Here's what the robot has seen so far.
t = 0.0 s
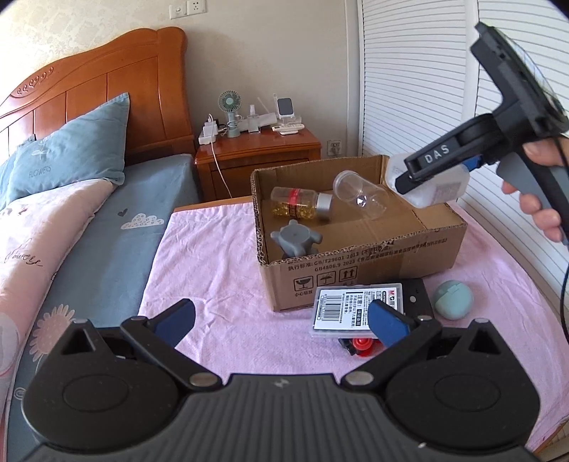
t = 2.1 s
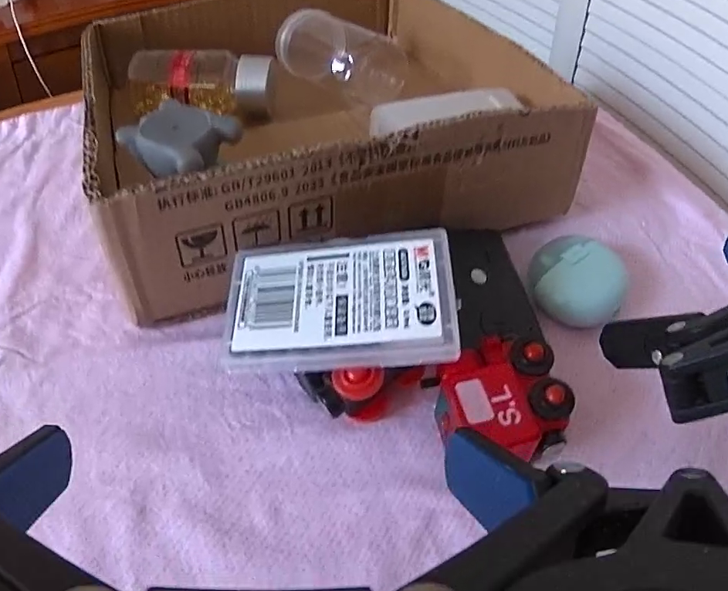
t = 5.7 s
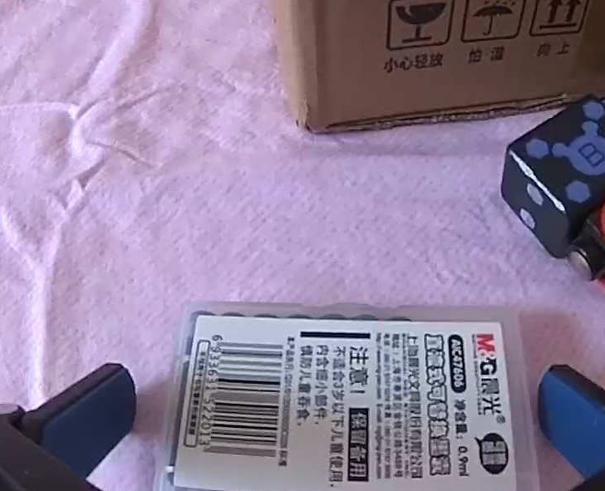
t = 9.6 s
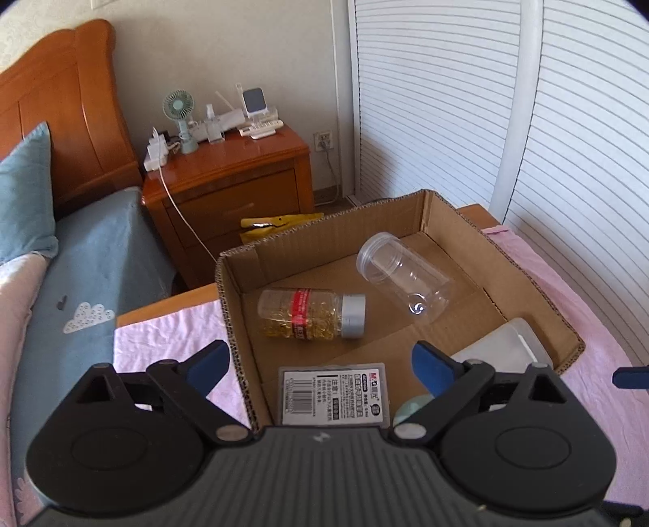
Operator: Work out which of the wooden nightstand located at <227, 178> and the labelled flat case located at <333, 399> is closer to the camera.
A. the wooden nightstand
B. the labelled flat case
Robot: B.
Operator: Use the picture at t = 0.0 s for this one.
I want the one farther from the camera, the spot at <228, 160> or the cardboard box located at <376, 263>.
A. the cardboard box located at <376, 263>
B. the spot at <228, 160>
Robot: B.
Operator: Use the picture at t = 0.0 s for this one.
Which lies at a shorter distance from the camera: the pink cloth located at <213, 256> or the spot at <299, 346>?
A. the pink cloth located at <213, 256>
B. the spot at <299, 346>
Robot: B.
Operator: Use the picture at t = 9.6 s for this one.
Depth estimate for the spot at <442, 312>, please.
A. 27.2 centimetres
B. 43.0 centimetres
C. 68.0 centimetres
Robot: A.
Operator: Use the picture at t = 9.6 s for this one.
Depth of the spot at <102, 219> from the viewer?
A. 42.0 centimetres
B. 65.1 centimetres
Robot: B.
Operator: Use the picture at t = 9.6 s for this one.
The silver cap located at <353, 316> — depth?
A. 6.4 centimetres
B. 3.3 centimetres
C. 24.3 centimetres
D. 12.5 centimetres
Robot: C.
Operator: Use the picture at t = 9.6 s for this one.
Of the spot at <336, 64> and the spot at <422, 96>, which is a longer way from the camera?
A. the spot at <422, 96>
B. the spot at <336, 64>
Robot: B.
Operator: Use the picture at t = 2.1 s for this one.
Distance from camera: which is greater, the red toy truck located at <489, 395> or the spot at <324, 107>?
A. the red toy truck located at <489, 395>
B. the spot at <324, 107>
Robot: B.
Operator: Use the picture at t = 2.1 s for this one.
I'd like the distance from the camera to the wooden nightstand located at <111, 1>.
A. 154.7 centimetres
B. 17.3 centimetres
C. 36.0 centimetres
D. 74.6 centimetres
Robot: D.
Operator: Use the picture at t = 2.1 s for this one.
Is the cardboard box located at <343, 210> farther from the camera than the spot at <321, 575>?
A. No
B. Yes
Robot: B.
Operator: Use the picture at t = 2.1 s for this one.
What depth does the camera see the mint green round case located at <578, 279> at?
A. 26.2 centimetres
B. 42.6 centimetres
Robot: A.
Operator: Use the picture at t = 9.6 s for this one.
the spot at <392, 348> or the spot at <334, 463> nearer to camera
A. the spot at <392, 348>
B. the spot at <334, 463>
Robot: B.
